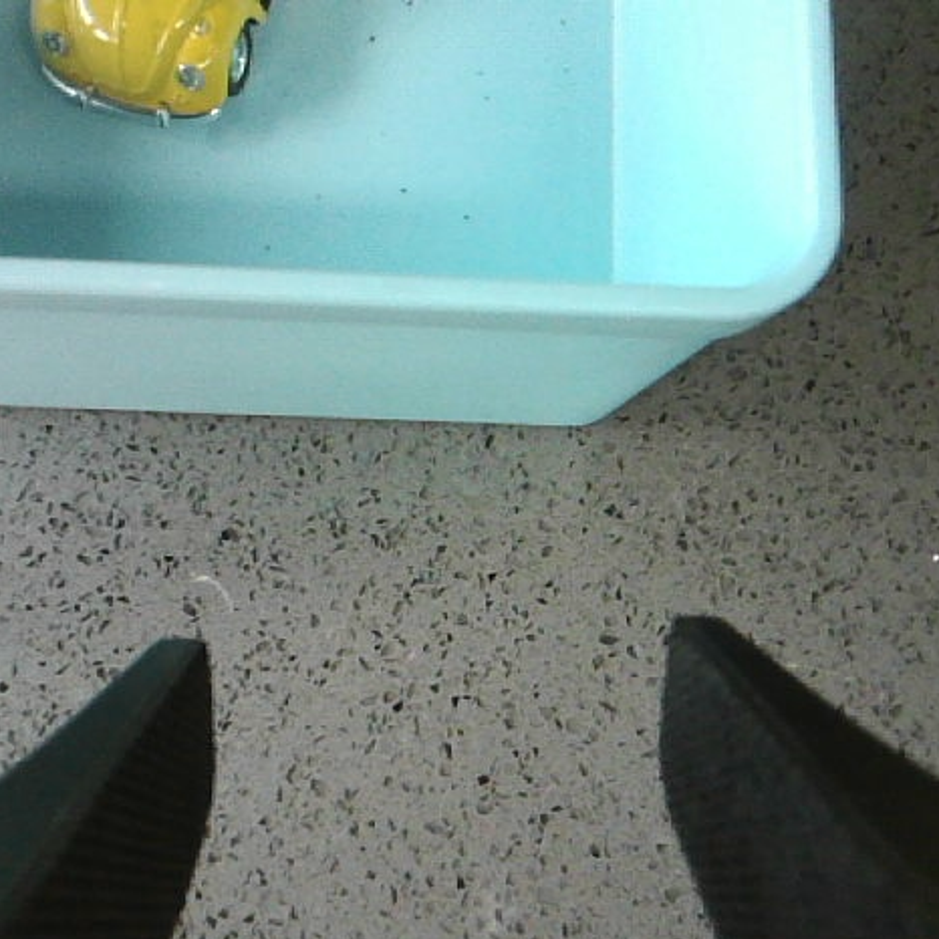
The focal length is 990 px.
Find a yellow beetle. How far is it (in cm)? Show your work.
Position in the image: (148, 51)
Opposite edges: (41, 62), (248, 62)
Span in pixels = 248 - 41 = 207 px
Actual span ≈ 4.6 cm
Depth = focal length · actual span / span in pixels = 990 · 4.6 / 207 = 22.0 cm
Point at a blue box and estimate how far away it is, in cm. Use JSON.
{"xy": [706, 222], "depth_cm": 16.7}
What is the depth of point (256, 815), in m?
0.203
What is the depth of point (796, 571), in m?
0.216
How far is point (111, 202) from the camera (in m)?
0.228
